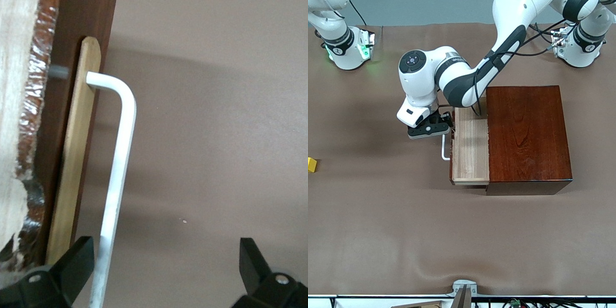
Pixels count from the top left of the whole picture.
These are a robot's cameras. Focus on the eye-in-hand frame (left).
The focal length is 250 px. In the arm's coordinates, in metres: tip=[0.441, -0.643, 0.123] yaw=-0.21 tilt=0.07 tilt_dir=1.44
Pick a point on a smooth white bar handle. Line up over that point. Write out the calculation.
Smooth white bar handle: at (117, 186)
Spot straight below the gripper: (174, 206)
Error right in the image ~ -0.025 m
Error up in the image ~ 0.047 m
Image right, in the arm's axes = (cos(yaw), sin(yaw)) = (cos(-0.21), sin(-0.21)) = (0.978, -0.208)
Image up, in the arm's axes = (-sin(yaw), cos(yaw)) = (0.208, 0.978)
Move = error right * image right + error up * image up = -0.025 * (0.978, -0.208) + 0.047 * (0.208, 0.978) = (-0.015, 0.051) m
Goal = tip + move = (0.441, -0.643) + (-0.015, 0.051) = (0.426, -0.592) m
Distance to move = sqrt((-0.015)**2 + 0.051**2) = 0.053 m
Lined up already (within 0.02 m)? 0.053 >= 0.02, so no
